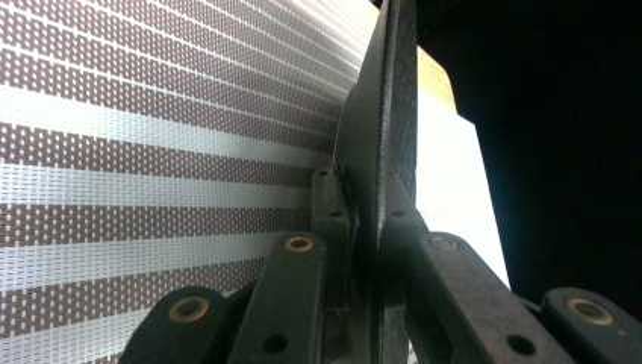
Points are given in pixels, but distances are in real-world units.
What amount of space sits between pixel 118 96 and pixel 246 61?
0.069 m

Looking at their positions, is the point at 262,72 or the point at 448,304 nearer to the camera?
the point at 448,304

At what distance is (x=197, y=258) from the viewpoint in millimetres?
125

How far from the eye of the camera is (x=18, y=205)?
0.293 ft

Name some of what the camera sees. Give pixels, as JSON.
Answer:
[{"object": "plate", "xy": [394, 114]}]

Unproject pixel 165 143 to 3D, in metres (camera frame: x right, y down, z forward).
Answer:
(-0.059, -0.015, 0.125)

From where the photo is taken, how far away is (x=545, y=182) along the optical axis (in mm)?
739

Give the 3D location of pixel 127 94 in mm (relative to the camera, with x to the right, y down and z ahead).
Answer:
(-70, -32, 118)

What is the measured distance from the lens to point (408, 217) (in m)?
0.083

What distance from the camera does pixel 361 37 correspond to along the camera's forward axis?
0.284 metres

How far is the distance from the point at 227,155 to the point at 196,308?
0.097m

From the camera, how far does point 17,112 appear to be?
0.093 metres

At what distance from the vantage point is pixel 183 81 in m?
0.137

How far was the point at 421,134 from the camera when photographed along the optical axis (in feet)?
1.101

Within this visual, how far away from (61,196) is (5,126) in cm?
2.3

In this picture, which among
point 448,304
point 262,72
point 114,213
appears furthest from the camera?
point 262,72

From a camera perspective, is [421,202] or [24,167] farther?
[421,202]

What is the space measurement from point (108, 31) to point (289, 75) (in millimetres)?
95
